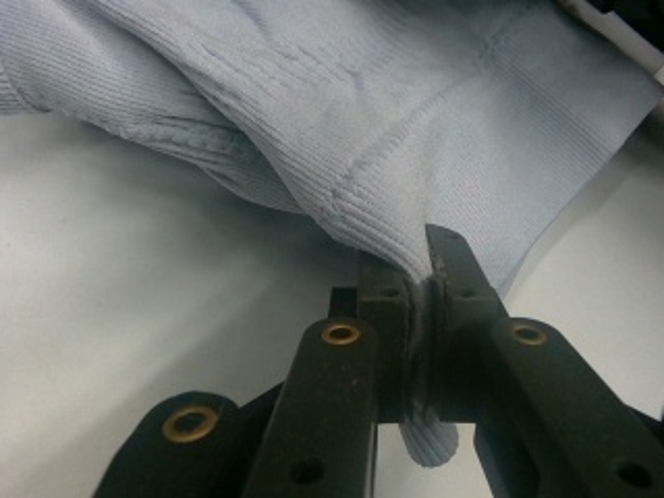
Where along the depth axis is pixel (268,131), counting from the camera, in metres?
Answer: 0.10
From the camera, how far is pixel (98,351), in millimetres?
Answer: 124
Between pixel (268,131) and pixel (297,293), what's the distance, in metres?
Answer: 0.06
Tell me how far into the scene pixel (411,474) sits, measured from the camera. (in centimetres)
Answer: 12
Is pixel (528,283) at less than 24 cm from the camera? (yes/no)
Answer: yes
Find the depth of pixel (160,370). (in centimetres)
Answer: 13
